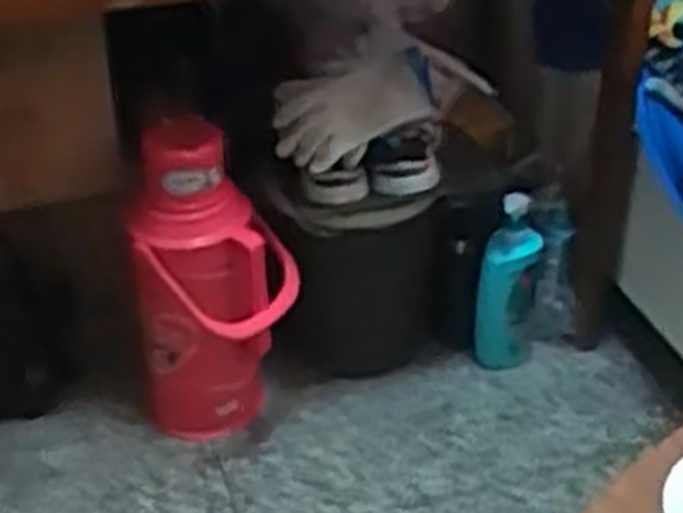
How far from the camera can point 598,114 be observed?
1510 millimetres

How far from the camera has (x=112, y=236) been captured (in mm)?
1455

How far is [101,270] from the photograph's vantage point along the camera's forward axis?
4.882 feet

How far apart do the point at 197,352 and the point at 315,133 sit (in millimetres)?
300

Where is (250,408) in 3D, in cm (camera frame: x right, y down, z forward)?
(-11.9, 19.9, 155.1)

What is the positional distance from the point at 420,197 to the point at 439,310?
263 mm

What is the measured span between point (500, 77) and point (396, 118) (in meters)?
0.238

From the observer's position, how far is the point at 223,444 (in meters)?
1.513

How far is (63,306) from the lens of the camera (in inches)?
59.44

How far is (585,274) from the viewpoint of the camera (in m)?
1.604

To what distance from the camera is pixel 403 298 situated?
1652 mm

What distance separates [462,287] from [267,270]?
0.391m

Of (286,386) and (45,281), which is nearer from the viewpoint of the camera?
(45,281)

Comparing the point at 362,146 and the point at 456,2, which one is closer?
the point at 362,146

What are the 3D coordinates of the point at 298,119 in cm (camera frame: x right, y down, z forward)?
(-5.0, -15.7, 136.3)

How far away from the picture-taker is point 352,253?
5.237 ft

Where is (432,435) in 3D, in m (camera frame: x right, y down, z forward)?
(0.112, 0.221, 1.471)

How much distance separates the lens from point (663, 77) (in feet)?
4.411

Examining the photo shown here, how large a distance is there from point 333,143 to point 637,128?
0.386 meters

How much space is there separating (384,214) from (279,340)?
0.325 m

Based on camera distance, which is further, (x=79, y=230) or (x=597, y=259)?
(x=597, y=259)
